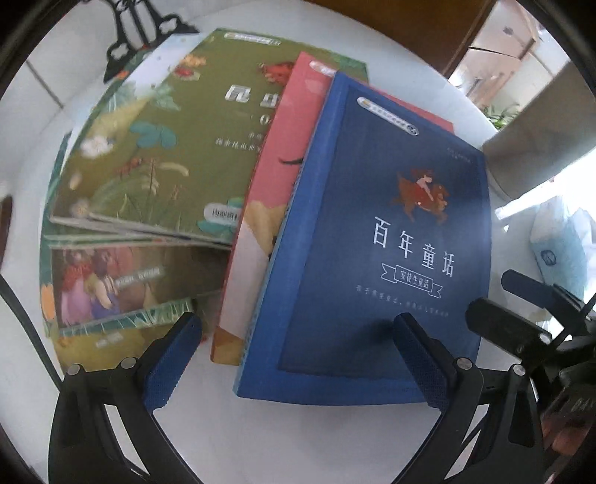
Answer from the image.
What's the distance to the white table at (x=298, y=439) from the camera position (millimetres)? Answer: About 88 mm
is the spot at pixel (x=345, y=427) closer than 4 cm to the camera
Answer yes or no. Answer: No
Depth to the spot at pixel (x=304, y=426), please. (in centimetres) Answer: About 9.1 cm
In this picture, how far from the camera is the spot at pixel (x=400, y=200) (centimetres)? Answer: About 10.8 cm
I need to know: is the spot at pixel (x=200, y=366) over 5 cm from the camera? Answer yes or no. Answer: Yes
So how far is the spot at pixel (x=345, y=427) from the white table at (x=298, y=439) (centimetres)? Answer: About 2.6 cm
